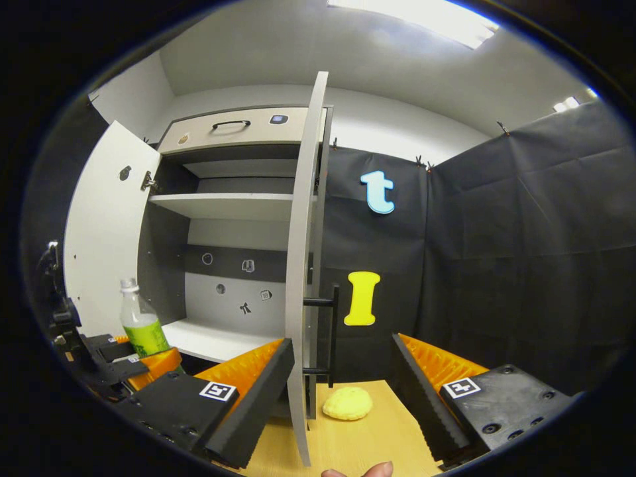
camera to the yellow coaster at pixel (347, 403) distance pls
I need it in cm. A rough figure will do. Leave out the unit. 49
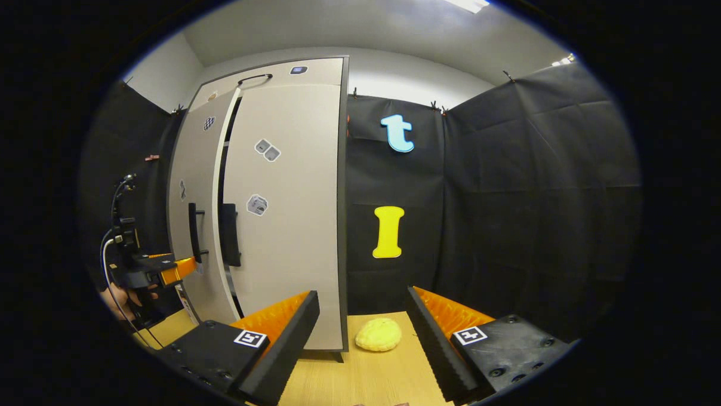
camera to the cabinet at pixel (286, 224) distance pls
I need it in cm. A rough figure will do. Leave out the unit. 37
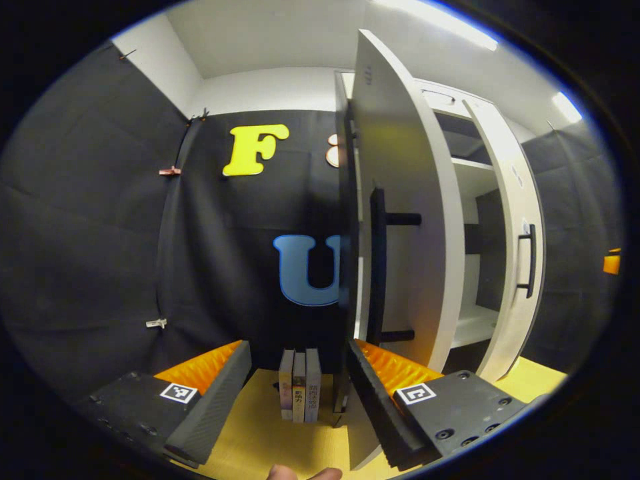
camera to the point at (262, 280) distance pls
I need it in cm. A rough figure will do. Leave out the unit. 66
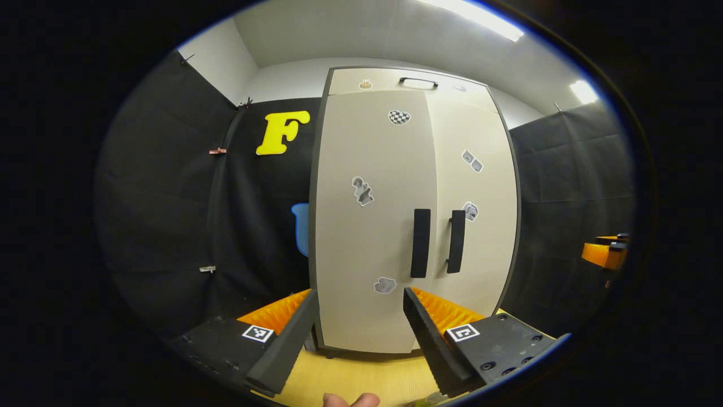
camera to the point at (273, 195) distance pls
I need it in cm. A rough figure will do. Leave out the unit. 81
